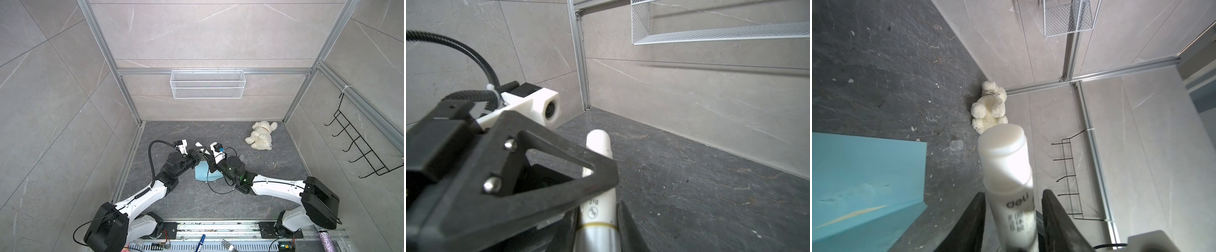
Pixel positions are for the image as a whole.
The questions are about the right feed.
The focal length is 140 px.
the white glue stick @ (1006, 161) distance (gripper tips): 4.8 centimeters
